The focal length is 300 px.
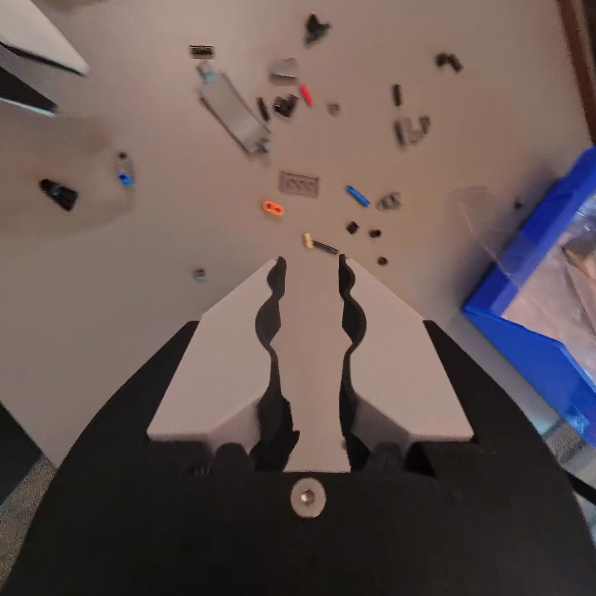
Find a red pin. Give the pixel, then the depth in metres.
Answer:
(306, 94), 0.232 metres

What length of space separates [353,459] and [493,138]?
335 millimetres

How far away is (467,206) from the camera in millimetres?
275

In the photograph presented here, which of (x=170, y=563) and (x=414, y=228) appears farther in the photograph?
(x=414, y=228)

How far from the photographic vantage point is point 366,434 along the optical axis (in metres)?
0.073

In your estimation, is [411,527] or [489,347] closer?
[411,527]

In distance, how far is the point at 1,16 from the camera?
0.121m

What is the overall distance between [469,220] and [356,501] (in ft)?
0.935

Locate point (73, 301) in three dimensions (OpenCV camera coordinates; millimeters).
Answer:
(-157, 2, 220)

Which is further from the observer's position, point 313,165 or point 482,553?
point 313,165

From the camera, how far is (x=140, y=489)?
0.184 feet

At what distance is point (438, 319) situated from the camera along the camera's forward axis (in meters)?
0.293

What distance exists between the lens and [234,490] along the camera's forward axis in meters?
0.052

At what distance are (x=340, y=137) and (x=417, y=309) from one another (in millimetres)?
170

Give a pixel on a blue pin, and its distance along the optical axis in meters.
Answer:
[358, 196], 0.251 meters

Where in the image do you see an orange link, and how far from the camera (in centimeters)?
(273, 207), 23.5 centimeters

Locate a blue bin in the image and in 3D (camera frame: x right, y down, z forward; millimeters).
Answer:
(559, 353), at (183, 38, 203)

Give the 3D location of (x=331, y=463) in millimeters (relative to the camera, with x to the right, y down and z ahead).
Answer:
(33, 153, 285)

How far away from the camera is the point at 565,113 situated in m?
0.296

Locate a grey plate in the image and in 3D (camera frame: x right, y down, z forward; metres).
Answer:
(299, 184), at (0.002, -0.093, 0.244)

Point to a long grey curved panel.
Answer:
(233, 112)

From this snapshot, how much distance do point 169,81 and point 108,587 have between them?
0.267 m

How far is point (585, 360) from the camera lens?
221 millimetres
